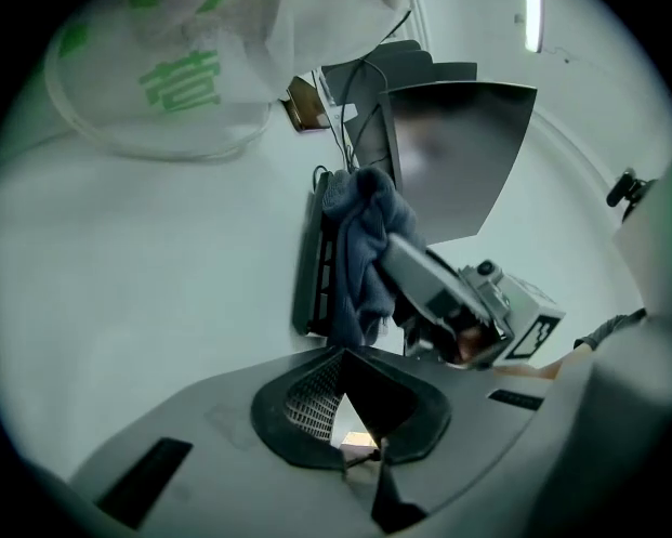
Range to the spot at (x=413, y=186)?
379 mm
Could you tell me how far apart the spot at (x=332, y=275) and the spot at (x=430, y=307) really are?
74 mm
Range to the spot at (x=332, y=275)?
101 mm
The spot at (x=285, y=157): less than 61 mm from camera? (Y/N)
N
